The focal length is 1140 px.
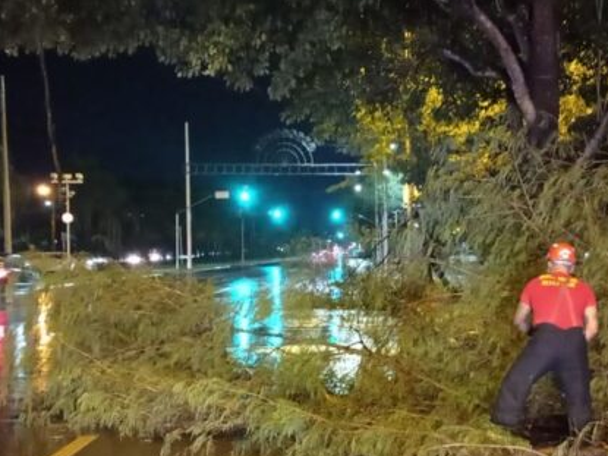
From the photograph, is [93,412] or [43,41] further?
[43,41]

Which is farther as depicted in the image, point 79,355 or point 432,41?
point 432,41

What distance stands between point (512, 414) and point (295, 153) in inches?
1858

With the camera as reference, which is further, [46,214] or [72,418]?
[46,214]

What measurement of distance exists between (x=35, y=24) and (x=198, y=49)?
193 centimetres

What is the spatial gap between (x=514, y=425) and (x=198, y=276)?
4959 mm

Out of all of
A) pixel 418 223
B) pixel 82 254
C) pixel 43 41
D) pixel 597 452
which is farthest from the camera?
pixel 43 41

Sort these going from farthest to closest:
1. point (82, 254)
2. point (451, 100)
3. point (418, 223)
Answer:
point (451, 100) → point (82, 254) → point (418, 223)

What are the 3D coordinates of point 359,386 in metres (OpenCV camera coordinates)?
(0.43, 1.22, 8.69)

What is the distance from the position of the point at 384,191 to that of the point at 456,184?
4.42 m

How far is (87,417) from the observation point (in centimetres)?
1012

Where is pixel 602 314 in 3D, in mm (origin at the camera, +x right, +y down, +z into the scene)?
(2114, 609, 7889)

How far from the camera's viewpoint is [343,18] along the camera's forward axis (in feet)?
44.5

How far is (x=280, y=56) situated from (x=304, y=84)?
200cm

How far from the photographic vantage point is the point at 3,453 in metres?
9.87

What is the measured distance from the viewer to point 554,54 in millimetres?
12411

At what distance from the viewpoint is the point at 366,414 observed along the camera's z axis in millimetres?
8225

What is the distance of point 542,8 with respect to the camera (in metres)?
12.2

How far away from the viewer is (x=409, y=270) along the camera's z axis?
9.03m

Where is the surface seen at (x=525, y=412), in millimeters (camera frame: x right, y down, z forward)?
(1599, 1335, 8073)

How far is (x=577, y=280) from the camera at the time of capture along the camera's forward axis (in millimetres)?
7480

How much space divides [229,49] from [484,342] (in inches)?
272

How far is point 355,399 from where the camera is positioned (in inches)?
338
